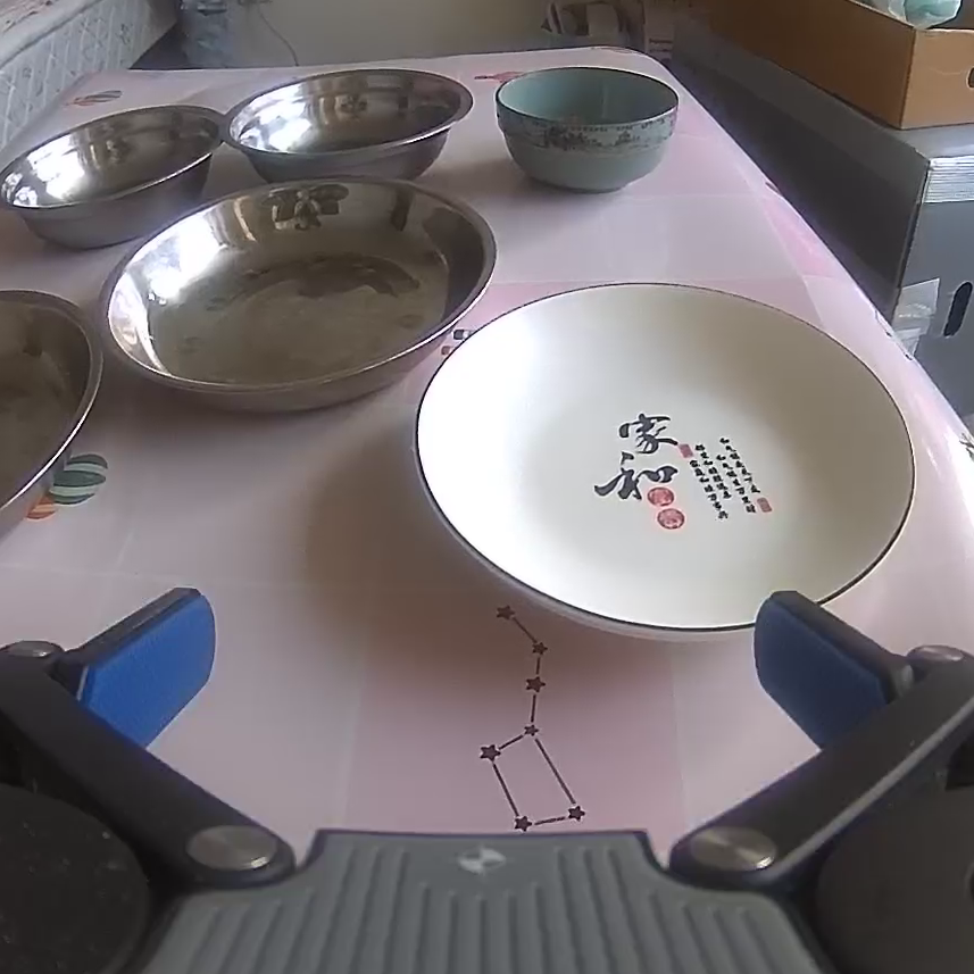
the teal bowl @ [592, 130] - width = 0.10 m
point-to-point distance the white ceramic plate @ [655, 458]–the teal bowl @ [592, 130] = 0.23 m
